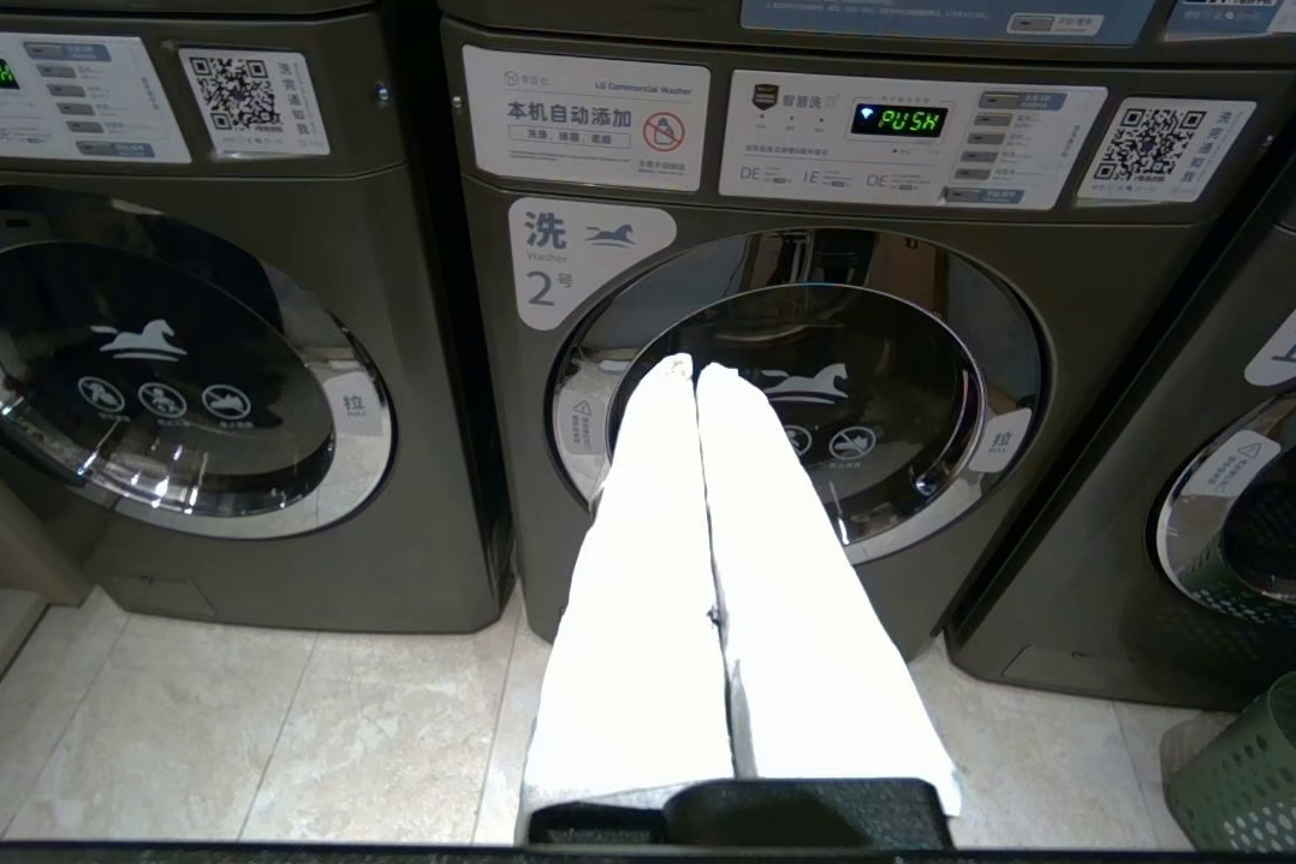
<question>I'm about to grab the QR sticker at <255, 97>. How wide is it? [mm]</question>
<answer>96 millimeters</answer>
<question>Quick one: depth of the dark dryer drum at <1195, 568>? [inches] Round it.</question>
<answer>38 inches</answer>
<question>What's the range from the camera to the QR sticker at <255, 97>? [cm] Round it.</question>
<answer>63 centimeters</answer>
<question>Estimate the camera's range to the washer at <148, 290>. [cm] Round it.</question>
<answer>80 centimeters</answer>
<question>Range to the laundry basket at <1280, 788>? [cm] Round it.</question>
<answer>95 centimeters</answer>
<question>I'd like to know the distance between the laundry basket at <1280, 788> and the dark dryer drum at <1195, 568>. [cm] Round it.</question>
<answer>28 centimeters</answer>
